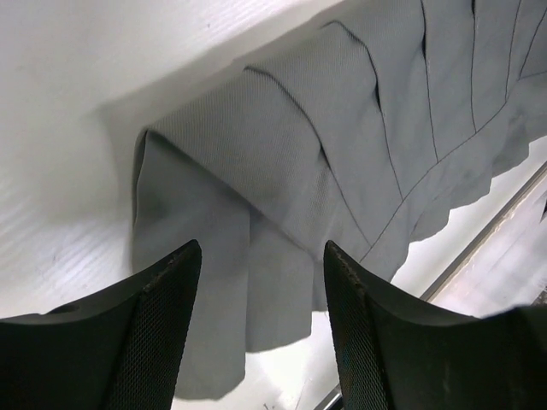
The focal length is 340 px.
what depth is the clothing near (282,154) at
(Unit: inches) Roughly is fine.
7
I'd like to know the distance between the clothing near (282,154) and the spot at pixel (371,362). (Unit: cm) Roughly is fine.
11
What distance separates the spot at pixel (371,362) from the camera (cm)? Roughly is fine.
7
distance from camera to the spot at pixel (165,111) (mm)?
144
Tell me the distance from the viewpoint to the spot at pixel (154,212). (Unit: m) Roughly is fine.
0.16
